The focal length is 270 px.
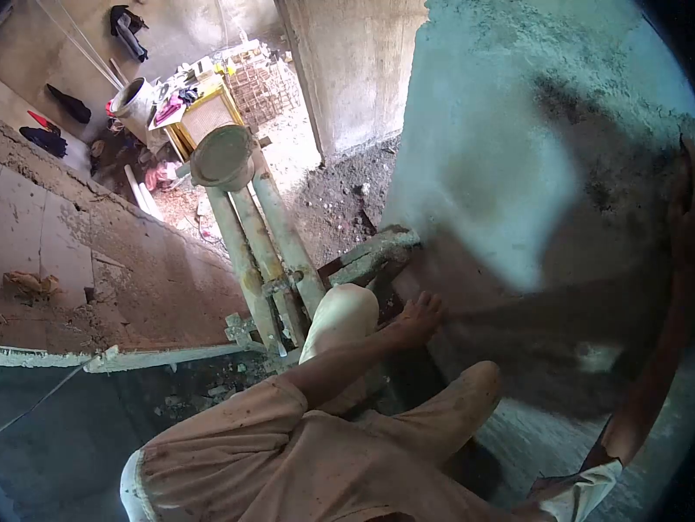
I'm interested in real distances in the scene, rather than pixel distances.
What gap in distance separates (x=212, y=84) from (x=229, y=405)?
3.065 meters

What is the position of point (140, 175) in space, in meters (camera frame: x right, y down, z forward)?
(-2.683, -1.161, 2.606)

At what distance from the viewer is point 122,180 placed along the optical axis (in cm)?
272.8

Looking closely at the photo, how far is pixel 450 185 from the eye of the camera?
0.586 metres

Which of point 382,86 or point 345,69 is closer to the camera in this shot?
point 345,69

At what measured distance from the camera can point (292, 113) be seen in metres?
2.667

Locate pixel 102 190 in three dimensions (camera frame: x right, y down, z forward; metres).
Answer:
(-0.869, -0.265, 0.628)

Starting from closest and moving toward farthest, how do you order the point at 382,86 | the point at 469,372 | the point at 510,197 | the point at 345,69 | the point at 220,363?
the point at 510,197 → the point at 469,372 → the point at 345,69 → the point at 382,86 → the point at 220,363

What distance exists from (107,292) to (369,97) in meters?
2.045

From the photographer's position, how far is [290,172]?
2.493 m

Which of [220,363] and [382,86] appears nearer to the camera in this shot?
[382,86]

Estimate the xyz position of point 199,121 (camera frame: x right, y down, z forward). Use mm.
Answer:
(-1502, -1470, 2192)

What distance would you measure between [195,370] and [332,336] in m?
2.272

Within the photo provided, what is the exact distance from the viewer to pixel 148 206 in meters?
2.348

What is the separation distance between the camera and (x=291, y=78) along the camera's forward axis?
7.975 ft

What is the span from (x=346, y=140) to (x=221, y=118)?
1418 mm

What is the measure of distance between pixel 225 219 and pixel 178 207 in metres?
2.050

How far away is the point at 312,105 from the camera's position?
159.7cm

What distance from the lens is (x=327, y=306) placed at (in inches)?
20.70

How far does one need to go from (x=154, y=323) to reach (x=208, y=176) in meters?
0.544

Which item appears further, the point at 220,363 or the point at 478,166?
the point at 220,363

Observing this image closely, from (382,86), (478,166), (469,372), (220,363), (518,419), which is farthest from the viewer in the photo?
(220,363)

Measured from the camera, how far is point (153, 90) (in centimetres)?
207.7
